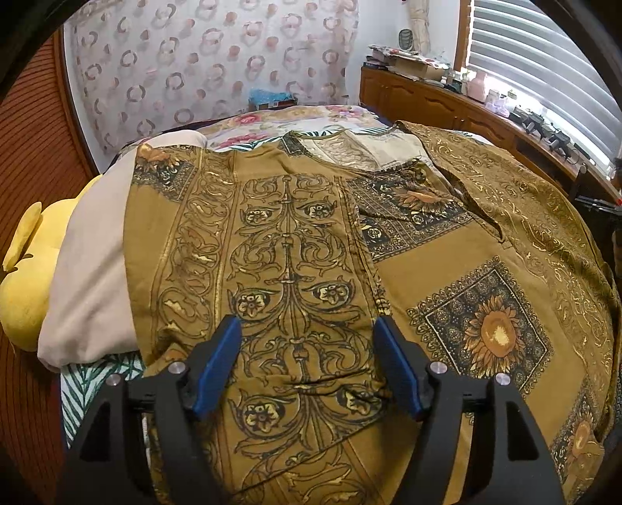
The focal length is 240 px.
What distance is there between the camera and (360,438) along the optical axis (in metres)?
0.085

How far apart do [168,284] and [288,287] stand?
0.066 m

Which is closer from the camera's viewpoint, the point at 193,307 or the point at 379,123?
the point at 193,307

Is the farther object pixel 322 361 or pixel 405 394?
pixel 322 361

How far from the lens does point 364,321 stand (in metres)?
0.123

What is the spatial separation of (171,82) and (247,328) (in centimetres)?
197.9

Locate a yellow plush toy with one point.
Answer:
(23, 295)

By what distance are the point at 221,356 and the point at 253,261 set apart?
0.071 m

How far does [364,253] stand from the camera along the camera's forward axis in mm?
152

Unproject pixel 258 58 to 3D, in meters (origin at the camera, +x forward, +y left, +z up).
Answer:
(1.340, 0.394, 1.543)

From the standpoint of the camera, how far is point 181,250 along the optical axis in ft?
0.412

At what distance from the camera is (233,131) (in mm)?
997

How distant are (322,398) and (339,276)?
7.1 centimetres

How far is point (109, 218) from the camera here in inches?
5.35

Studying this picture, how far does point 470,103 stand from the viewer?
958 mm

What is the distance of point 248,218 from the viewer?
6.70 inches

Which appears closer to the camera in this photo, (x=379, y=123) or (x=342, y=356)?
(x=342, y=356)

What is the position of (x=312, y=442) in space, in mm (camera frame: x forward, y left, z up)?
(82, -1, -81)

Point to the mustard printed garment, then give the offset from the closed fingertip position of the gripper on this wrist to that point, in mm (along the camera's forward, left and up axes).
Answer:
[447,272], offset (13, -94, 25)
